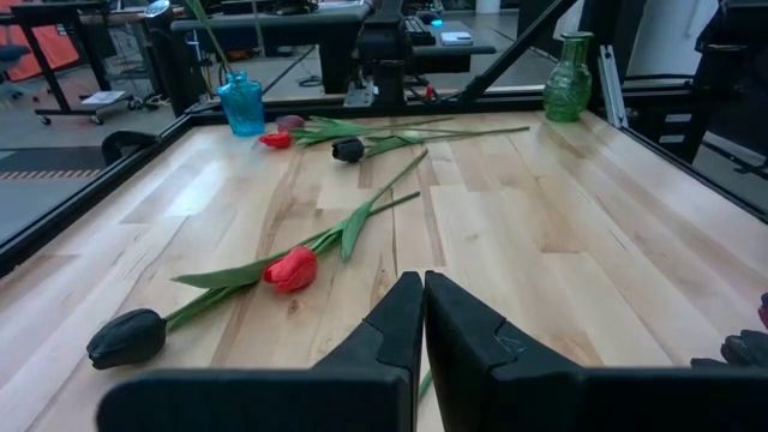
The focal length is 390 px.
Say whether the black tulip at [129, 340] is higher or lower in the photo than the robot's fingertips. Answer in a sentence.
The black tulip at [129, 340] is lower in the photo.

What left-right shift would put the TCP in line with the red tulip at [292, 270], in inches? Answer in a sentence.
To line the gripper up with the red tulip at [292, 270], it needs to move 3 inches to the left.

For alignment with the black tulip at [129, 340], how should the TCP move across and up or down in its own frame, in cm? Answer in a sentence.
The alignment correction needed for the black tulip at [129, 340] in the gripper's own frame is 18 centimeters to the left and 11 centimeters down.

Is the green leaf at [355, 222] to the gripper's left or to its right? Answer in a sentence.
Compared with the jaws, the green leaf at [355, 222] is off to the left.

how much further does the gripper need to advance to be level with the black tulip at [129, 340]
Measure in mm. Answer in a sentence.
The remaining forward travel before the fingers are even with the black tulip at [129, 340] is 114 millimeters.

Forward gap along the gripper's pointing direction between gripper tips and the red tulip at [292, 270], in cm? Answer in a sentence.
Looking down the gripper's axis, the fingertips are behind the red tulip at [292, 270] by 19 centimeters.

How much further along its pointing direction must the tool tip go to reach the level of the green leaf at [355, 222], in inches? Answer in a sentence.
In the gripper's forward direction, the gap from the tips to the green leaf at [355, 222] measures 11 inches.

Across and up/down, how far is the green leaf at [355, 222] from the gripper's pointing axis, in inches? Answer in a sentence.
In gripper coordinates, pointing the fingers straight at the green leaf at [355, 222] calls for a shift of 2 inches to the left and 3 inches down.

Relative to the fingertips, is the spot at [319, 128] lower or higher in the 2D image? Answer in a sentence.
The spot at [319, 128] is higher in the 2D image.

